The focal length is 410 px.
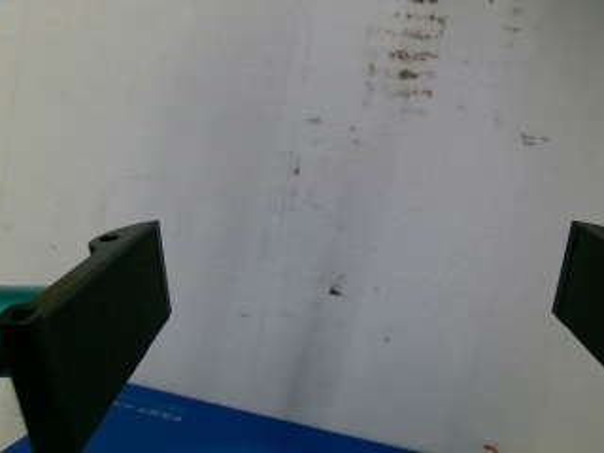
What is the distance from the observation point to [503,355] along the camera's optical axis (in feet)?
0.781

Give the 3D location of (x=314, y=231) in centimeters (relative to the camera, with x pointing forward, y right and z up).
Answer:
(24.8, 0.8, -0.3)

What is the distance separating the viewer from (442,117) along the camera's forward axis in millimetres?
237

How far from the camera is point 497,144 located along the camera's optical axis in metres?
0.234

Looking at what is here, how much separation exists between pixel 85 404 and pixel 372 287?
0.194 metres

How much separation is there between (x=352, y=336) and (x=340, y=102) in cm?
14.1

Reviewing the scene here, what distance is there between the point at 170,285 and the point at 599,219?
0.260 meters

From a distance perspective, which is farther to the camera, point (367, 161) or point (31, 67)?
point (31, 67)

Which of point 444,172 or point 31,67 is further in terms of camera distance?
point 31,67

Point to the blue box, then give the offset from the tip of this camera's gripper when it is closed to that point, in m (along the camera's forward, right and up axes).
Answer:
(208,429), offset (0.120, -0.068, -0.111)

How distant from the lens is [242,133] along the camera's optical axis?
25.1 cm

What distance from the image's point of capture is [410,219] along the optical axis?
24.1cm

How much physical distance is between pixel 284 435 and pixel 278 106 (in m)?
0.195

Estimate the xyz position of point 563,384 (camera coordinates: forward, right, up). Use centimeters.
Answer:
(23.5, 15.6, -9.4)

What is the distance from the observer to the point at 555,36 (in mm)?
228

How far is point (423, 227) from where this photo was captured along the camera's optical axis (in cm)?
24.1

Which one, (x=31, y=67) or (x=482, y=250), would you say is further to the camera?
(x=31, y=67)

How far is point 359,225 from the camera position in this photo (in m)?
0.245
